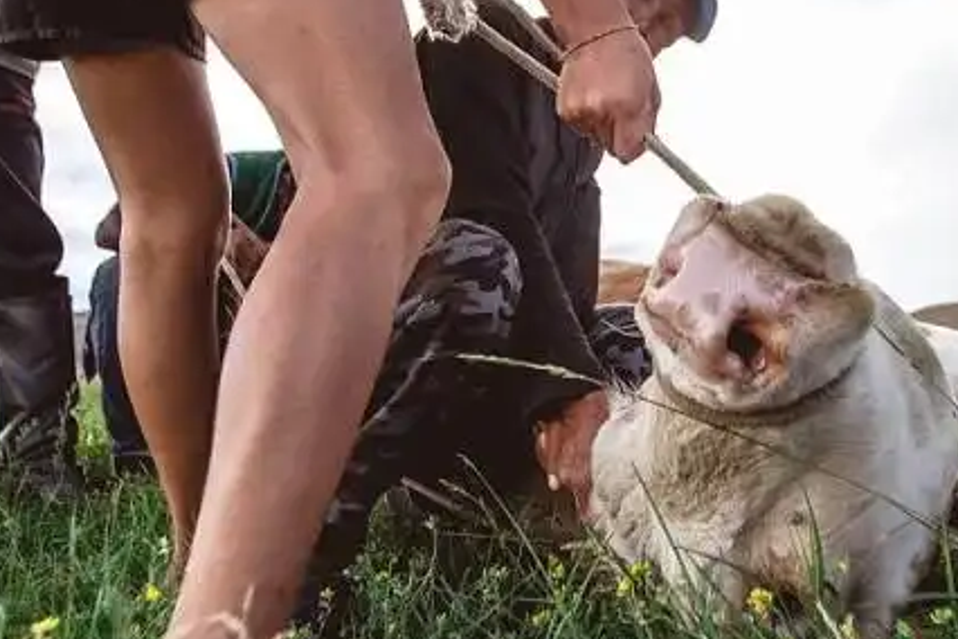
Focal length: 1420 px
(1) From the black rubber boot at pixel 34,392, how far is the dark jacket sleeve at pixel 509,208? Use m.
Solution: 0.99 meters
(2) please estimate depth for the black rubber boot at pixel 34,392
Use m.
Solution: 2.30 meters
